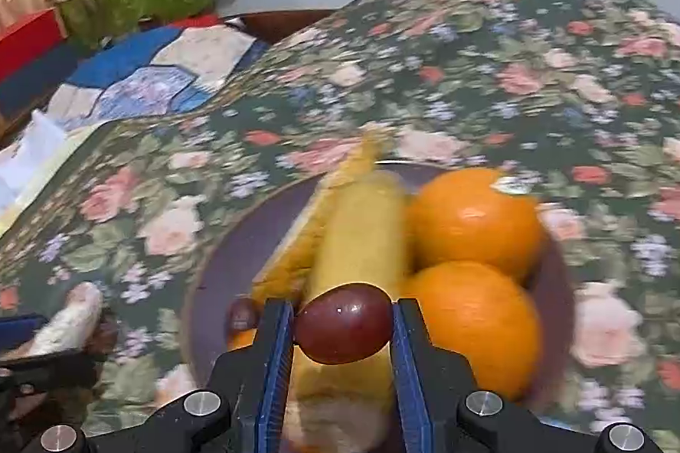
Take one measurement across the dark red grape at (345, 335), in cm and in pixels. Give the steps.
Actual span ~ 1.9 cm
Edge pixels: (336, 288), (351, 362)
Span in pixels = sqrt((351 - 336)**2 + (362 - 288)**2) = 76 px
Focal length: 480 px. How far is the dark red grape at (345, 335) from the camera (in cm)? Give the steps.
Depth = focal length * actual span / span in pixels = 480 * 1.9 / 76 = 12.0 cm
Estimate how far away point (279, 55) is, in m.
0.628
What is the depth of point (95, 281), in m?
0.273
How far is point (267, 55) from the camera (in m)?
0.657
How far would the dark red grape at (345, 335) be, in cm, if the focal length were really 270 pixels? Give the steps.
Depth = focal length * actual span / span in pixels = 270 * 1.9 / 76 = 6.8 cm
